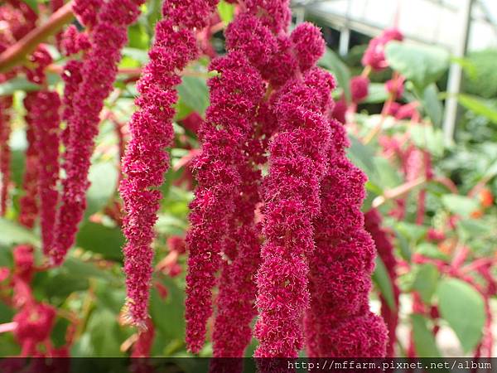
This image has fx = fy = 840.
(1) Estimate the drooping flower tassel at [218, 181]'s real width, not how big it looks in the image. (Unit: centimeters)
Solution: roughly 2.1 centimeters
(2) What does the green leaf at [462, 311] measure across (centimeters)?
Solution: roughly 4.2 centimeters
